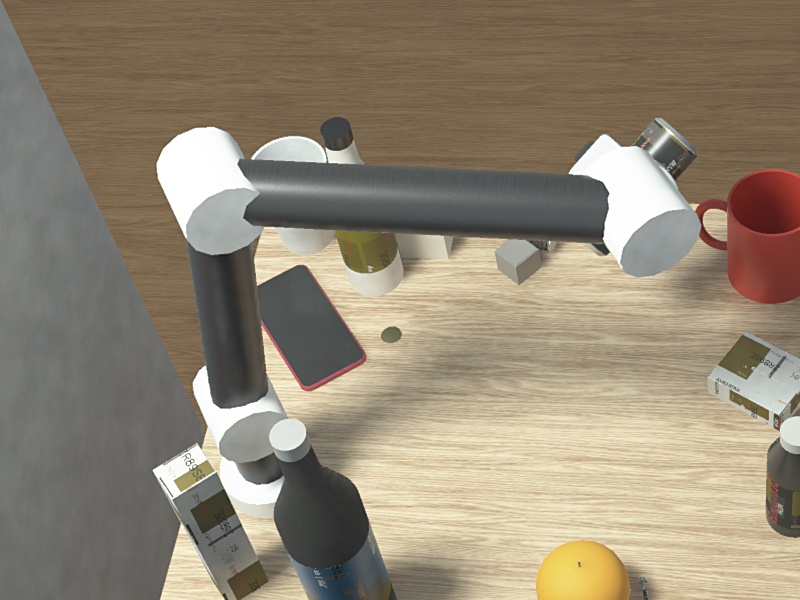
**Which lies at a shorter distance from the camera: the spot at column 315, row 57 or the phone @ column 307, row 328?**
The phone @ column 307, row 328.

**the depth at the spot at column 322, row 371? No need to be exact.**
1.7 m.

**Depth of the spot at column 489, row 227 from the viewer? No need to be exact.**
1.3 m.

